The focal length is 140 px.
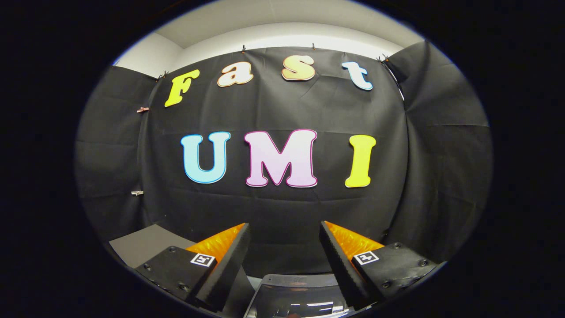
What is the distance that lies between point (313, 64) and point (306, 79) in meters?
0.168

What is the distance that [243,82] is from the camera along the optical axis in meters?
0.684

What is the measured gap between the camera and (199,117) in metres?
0.693

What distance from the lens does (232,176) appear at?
2.341 ft

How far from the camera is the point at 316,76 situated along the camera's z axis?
26.53 inches

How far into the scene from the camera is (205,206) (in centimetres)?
72.1

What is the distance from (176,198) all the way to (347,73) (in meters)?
1.415

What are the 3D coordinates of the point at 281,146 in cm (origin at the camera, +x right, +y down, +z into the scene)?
(-2.0, -10.1, 69.9)

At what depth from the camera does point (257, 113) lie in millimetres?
694

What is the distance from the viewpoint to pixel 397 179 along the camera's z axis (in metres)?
0.686

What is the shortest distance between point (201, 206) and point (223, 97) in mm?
732

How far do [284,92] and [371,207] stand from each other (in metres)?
0.879

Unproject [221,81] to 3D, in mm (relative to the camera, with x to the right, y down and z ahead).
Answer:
(-398, -590, 683)

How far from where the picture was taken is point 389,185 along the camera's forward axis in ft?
2.260

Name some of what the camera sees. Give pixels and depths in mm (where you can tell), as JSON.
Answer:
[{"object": "black cloth wall", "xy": [282, 110], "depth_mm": 690}, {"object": "grey tabletop", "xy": [143, 245]}]
